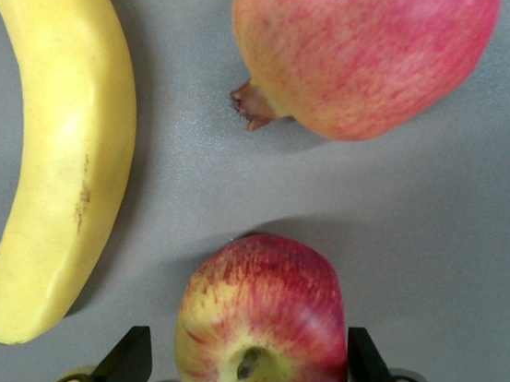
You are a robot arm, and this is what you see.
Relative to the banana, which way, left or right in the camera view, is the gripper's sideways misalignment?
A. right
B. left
A
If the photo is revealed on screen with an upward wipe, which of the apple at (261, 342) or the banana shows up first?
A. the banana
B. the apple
B
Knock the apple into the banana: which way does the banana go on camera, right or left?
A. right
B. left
B
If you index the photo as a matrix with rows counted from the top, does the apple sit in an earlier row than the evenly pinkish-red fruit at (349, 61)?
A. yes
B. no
B
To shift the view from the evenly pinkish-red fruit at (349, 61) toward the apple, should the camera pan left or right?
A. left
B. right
A
